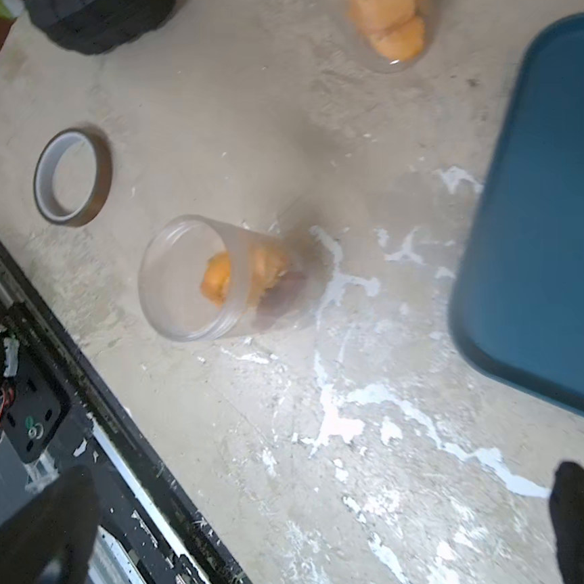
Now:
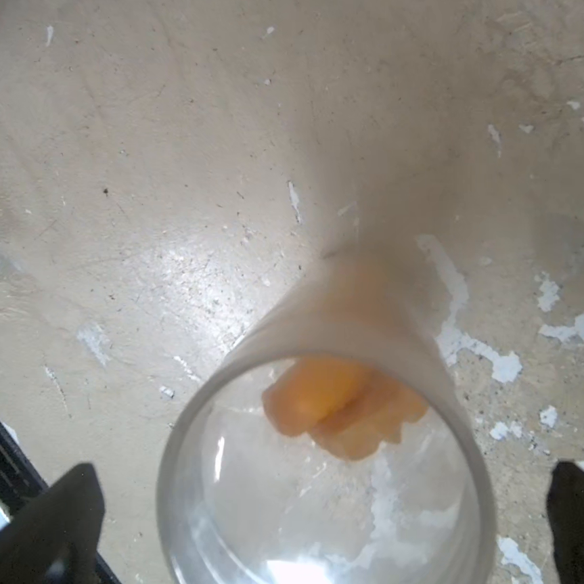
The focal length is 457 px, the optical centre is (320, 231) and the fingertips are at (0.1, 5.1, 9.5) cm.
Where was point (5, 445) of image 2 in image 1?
[126, 423]
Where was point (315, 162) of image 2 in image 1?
[253, 208]
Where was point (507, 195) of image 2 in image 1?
[348, 191]
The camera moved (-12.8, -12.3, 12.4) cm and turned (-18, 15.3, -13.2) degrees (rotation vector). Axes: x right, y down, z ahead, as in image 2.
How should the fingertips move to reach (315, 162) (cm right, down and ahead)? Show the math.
Match in image 1: (253, 208)
Lens distortion: small
Without the rotation = (253, 208) rotated by (18, -15.3, 13.2) degrees = (136, 15)
Disparity in x = 136 - 315 = -179 px
Pixels from centre = 136 - 320 = -184 px
Depth = (focal length * move right - pixels from centre * move ahead) / disparity = (457 * (-12.8) - (-184) * 12.4) / (-179) = (-5849.6 - (-2281.6)) / (-179) = -3568 / (-179) = 19.9 cm
Right of the camera ~ -0.2 cm
Down from the camera ~ -2.8 cm
Offset = (right, down, depth) - fingertips = (-0.2, -2.8, 19.9) - (0.1, 5.1, 9.5) = (-0.3, -7.9, 10.4) cm
Between the fingers? no
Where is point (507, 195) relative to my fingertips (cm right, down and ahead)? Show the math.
Match in image 1: (348, 191)
Lens distortion: small
Without the rotation = (348, 191) rotated by (18, -15.3, 13.2) degrees = (249, 29)
Disparity in x = 249 - 507 = -258 px
Pixels from centre = 249 - 320 = -71 px
Depth = (focal length * move right - pixels from centre * move ahead) / disparity = (457 * (-12.8) - (-71) * 12.4) / (-258) = (-5849.6 - (-880.4)) / (-258) = -4969.2 / (-258) = 19.3 cm
Right of the camera = (x - centre x) * depth / focal length = (507 - 320) * 19.3 / 457 = 7.9 cm
Down from the camera = (y - centre y) * depth / focal length = (195 - 231) * 19.3 / 457 = -1.5 cm
Offset = (right, down, depth) - fingertips = (7.9, -1.5, 19.3) - (0.1, 5.1, 9.5) = (7.8, -6.6, 9.8) cm
Between the fingers? no
